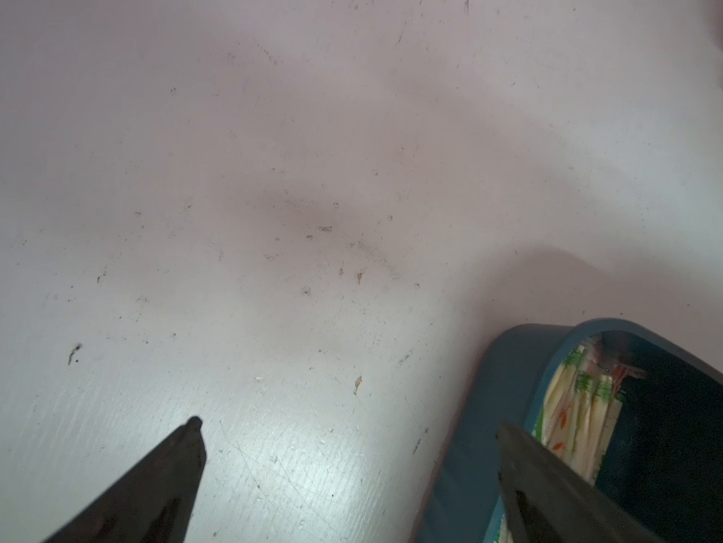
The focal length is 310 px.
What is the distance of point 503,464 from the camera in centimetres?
9.5

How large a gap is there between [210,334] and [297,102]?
13.9 centimetres

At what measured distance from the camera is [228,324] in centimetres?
17.5

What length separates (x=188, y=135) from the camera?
0.17 metres

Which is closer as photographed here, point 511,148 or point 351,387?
point 351,387

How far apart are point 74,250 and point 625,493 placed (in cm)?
38.7

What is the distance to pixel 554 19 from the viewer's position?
238 millimetres

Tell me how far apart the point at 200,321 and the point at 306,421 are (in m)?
0.08

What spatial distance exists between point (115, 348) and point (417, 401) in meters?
0.18

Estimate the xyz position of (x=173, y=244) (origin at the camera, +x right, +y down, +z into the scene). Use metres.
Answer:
(-0.105, -0.014, 0.168)

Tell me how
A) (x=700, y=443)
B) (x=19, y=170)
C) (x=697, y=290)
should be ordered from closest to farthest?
(x=19, y=170), (x=700, y=443), (x=697, y=290)

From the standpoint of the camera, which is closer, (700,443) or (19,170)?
(19,170)

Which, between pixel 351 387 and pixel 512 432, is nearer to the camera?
pixel 512 432

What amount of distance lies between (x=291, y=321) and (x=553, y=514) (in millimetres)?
141

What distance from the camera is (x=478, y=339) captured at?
21.5 centimetres

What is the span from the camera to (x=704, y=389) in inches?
8.00

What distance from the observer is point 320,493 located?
18.7 cm

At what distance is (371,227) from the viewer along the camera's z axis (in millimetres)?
198

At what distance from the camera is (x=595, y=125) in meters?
0.24

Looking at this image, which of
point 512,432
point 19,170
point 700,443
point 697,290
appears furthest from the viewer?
point 697,290

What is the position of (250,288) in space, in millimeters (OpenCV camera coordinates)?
(-65, 9, 178)

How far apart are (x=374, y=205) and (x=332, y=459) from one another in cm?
14.8

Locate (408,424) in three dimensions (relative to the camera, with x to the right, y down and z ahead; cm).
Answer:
(2.9, 9.1, 20.1)
